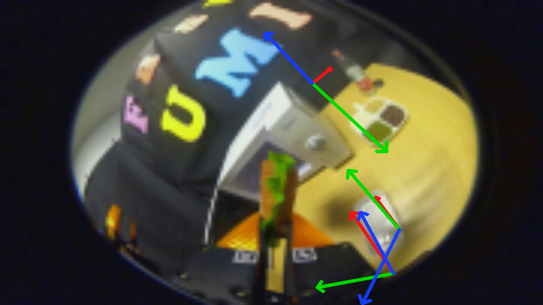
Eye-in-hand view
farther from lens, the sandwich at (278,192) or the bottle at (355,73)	bottle
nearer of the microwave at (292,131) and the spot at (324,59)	microwave at (292,131)
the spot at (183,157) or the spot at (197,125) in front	spot at (197,125)
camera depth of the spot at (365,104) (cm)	34.5
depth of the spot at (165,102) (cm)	50.2
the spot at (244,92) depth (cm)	54.0
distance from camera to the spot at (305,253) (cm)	5.6
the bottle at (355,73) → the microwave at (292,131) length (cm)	33.8
